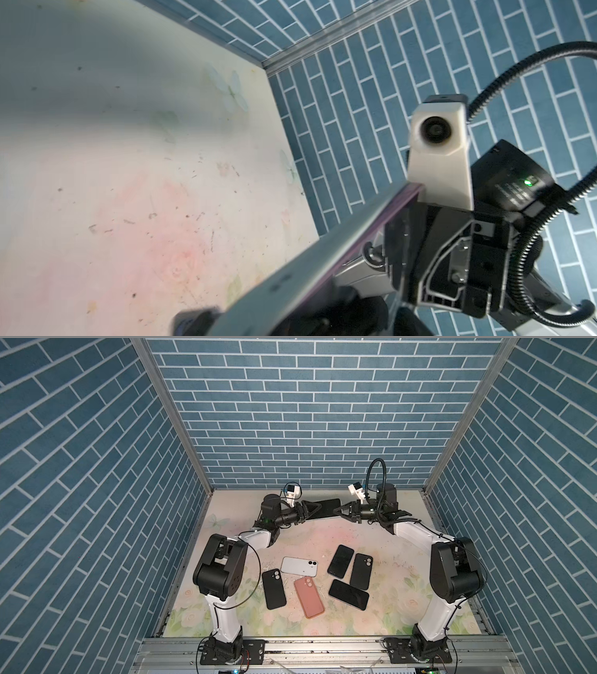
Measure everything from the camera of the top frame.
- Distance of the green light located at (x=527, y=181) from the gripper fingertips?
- ~21.5 centimeters.
